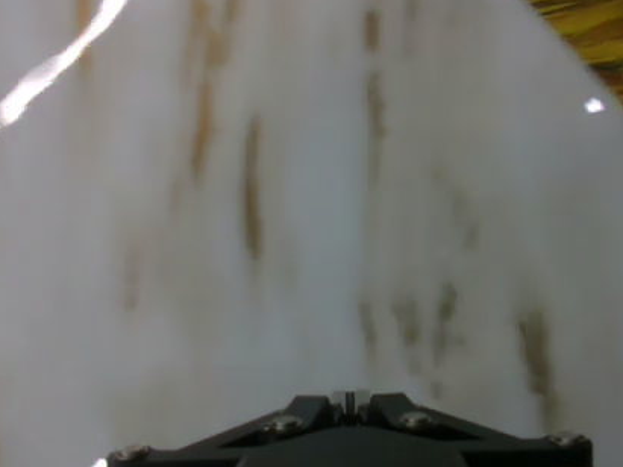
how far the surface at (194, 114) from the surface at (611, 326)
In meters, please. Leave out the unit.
0.215
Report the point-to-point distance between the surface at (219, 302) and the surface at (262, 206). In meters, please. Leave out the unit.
0.049
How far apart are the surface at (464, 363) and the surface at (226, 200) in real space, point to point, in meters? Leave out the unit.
0.133
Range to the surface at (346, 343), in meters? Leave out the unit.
0.318
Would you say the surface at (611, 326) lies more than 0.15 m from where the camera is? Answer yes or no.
Yes
